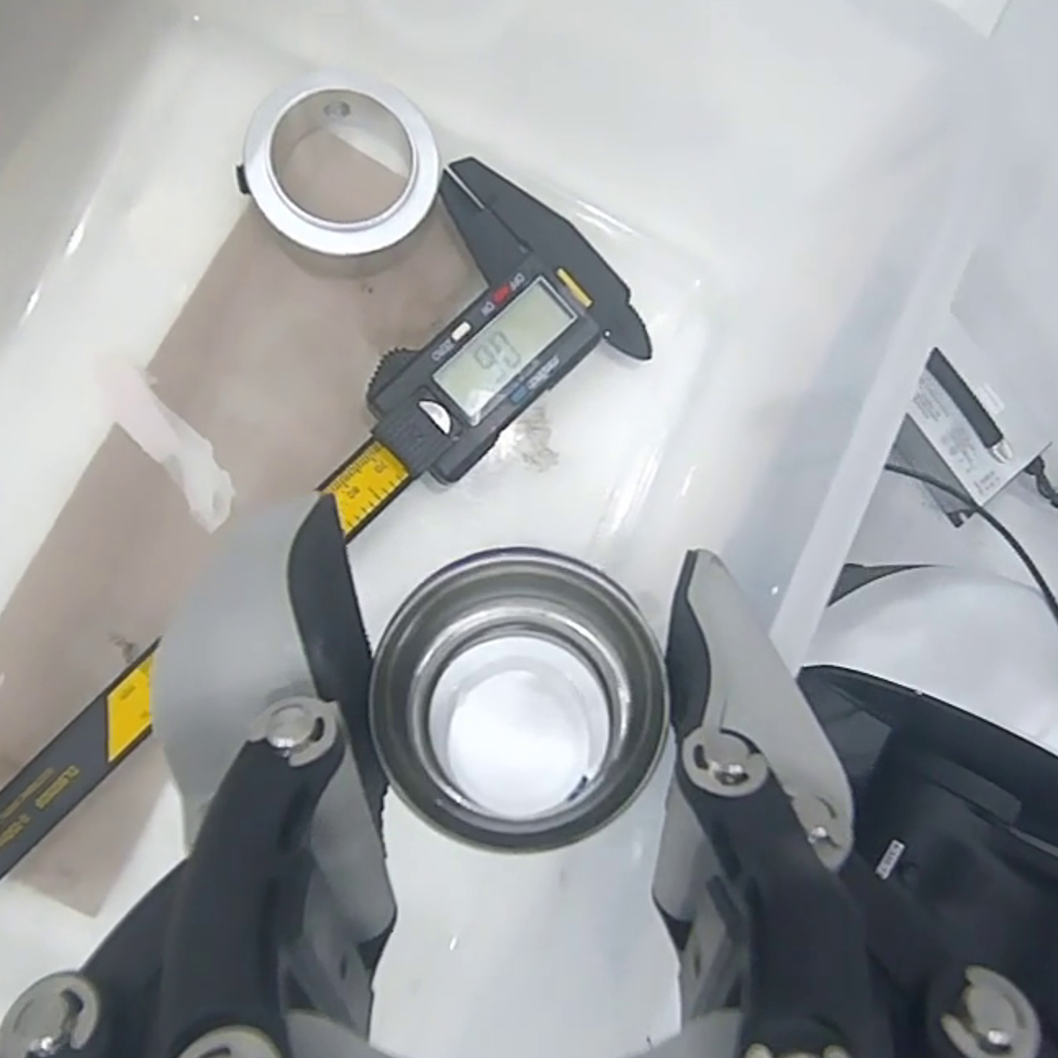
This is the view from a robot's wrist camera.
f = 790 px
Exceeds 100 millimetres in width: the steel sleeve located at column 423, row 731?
nope
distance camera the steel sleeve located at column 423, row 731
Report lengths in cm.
11
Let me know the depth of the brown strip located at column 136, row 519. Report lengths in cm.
21
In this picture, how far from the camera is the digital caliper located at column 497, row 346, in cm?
20
